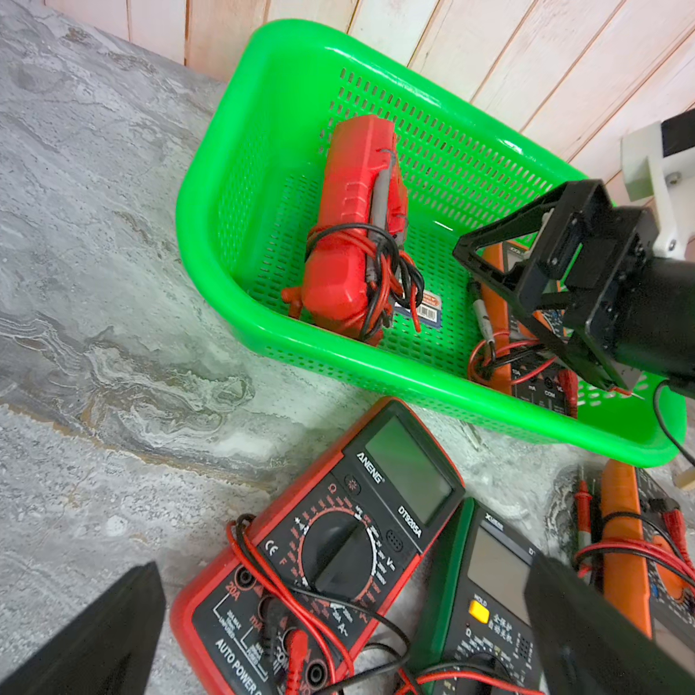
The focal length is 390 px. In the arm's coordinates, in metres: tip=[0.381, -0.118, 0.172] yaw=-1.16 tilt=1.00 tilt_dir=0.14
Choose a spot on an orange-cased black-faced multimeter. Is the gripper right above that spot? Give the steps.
Orange-cased black-faced multimeter: at (344, 537)
Where the gripper would land: (255, 573)
Offset right in the picture ≈ 0.050 m
Offset up in the picture ≈ 0.017 m
Picture right, in the arm's axes = (cos(yaw), sin(yaw)) = (cos(-1.16), sin(-1.16)) = (0.399, -0.917)
Picture up, in the arm's axes = (-sin(yaw), cos(yaw)) = (0.917, 0.399)
Move = offset right × picture right + offset up × picture up = 0.050 × (0.399, -0.917) + 0.017 × (0.917, 0.399) = (0.036, -0.039) m
Target = tip + move = (0.381, -0.118) + (0.036, -0.039) = (0.417, -0.157) m
Length of the move = √(0.036² + (-0.039)²) = 0.053 m
Lined up (within 0.02 m)? 0.053 ≥ 0.02, so no
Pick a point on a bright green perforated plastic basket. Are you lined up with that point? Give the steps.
Bright green perforated plastic basket: at (310, 78)
Where the gripper would land: (255, 573)
Offset right in the picture ≈ 0.003 m
Offset up in the picture ≈ 0.332 m
Picture right, in the arm's axes = (cos(yaw), sin(yaw)) = (cos(-1.16), sin(-1.16)) = (0.399, -0.917)
Picture up, in the arm's axes = (-sin(yaw), cos(yaw)) = (0.917, 0.399)
Move = offset right × picture right + offset up × picture up = 0.003 × (0.399, -0.917) + 0.332 × (0.917, 0.399) = (0.306, 0.130) m
Target = tip + move = (0.381, -0.118) + (0.306, 0.130) = (0.687, 0.012) m
Length of the move = √(0.306² + 0.130²) = 0.332 m
Lined up (within 0.02 m)? 0.332 ≥ 0.02, so no
